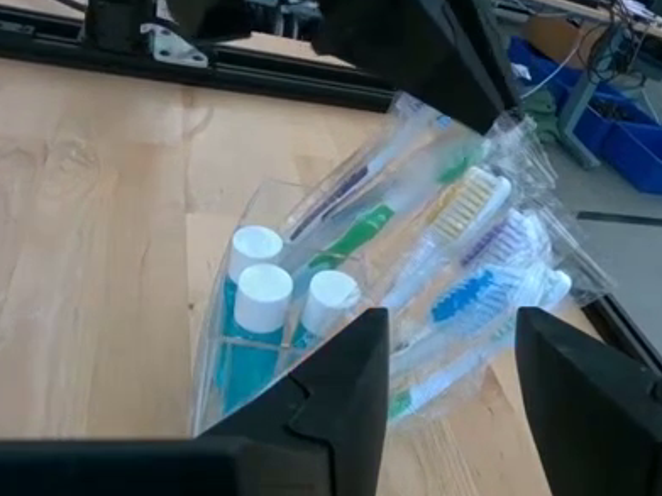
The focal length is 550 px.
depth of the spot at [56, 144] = 43.6 centimetres
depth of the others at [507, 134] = 19.3 centimetres
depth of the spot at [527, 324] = 9.5 centimetres
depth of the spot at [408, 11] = 18.9 centimetres
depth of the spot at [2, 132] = 43.3 centimetres
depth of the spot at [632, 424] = 5.9 centimetres
